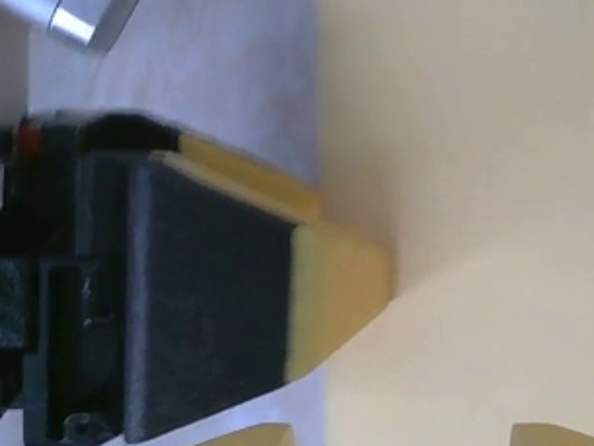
depth reading for pixel 374,250: 21 cm.
point-to-point distance the paper seen at 478,86–pixel 585,18: 4 cm.
pixel 201,332 to pixel 110,34 dist: 7 cm.
depth to pixel 201,332: 16 cm.
